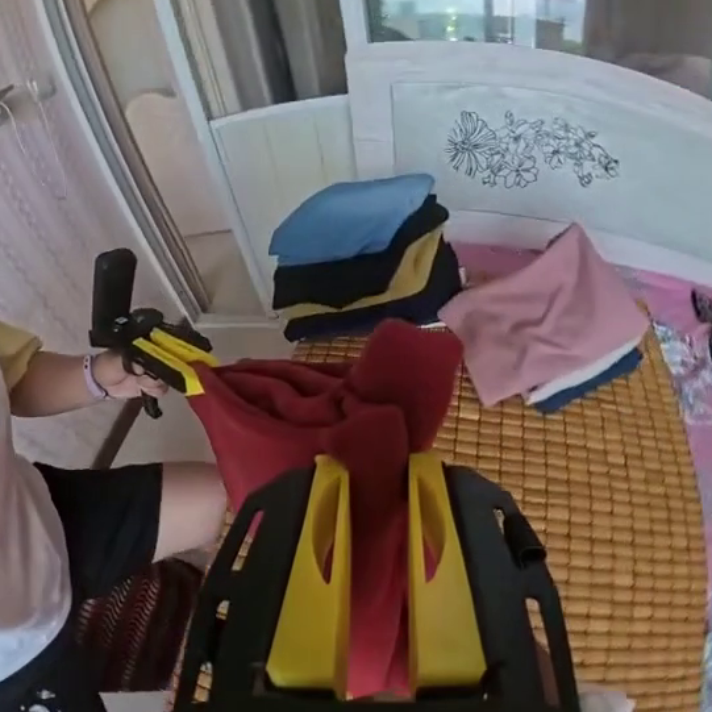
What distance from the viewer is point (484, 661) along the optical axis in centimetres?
4.7

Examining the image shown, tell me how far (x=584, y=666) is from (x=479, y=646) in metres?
0.547

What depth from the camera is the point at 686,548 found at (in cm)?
40.7

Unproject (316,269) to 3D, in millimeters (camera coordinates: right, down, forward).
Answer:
(-71, -158, 675)

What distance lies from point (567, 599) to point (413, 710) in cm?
54.8

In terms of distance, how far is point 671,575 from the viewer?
1.261 ft

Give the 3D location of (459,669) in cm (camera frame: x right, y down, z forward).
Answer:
(1.8, 5.3, 4.6)

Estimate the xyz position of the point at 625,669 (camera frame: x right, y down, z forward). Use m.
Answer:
(0.395, 0.420, 0.306)

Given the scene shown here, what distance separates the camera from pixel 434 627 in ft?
0.181

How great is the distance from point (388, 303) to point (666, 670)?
782mm

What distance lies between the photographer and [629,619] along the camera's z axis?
358 mm

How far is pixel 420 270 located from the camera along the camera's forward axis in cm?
69.9

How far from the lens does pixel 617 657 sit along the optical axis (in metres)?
0.322

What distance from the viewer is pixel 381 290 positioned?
64.7cm

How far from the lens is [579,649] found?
346 mm
